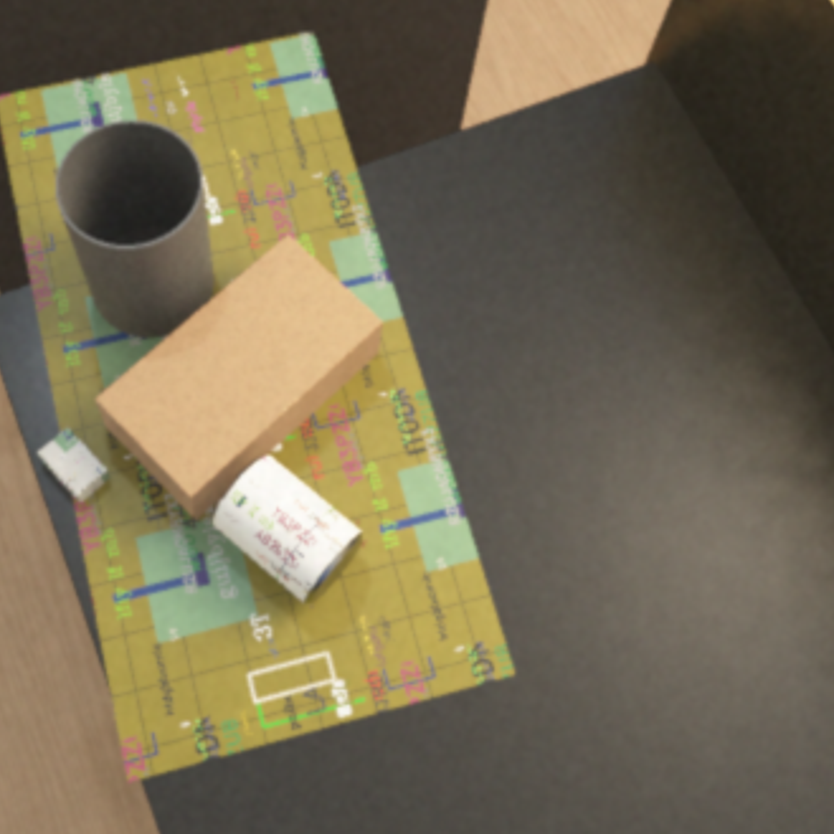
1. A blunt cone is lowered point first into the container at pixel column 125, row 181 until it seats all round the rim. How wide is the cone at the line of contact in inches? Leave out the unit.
4
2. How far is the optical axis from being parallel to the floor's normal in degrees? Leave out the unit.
20
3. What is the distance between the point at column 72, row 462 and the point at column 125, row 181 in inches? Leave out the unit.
10
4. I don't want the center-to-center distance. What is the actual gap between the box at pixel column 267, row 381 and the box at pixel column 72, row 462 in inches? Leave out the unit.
1
